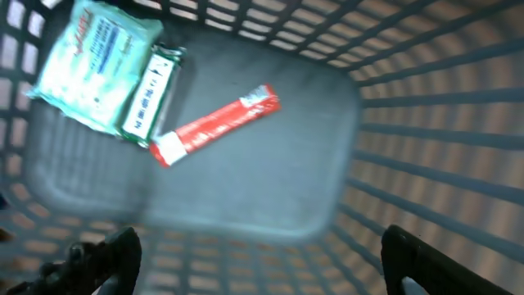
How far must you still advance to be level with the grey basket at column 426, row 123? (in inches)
About 6.1 inches along the axis.
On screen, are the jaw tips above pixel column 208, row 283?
Yes.
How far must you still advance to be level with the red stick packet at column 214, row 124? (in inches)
About 8.5 inches along the axis.
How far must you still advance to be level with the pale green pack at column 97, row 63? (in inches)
About 7.7 inches along the axis.
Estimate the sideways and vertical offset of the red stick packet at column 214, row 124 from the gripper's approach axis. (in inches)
Go 2.1 inches to the left and 1.5 inches down.
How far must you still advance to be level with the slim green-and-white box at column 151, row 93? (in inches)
About 7.6 inches along the axis.
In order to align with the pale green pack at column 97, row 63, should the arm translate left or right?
I'd say left.
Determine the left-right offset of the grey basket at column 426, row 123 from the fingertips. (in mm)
150 millimetres to the right.
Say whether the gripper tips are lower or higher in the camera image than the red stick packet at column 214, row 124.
In the camera image, the gripper tips appear lower than the red stick packet at column 214, row 124.
